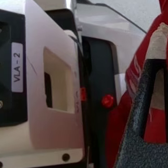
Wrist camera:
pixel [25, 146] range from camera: 0.30 m
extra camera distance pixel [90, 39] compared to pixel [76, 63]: 0.22 m
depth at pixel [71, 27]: 0.54 m
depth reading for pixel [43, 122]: 0.34 m
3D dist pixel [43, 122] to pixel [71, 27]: 0.23 m
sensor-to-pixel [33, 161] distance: 0.52 m
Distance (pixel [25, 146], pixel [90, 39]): 0.48 m
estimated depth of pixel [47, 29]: 0.37 m
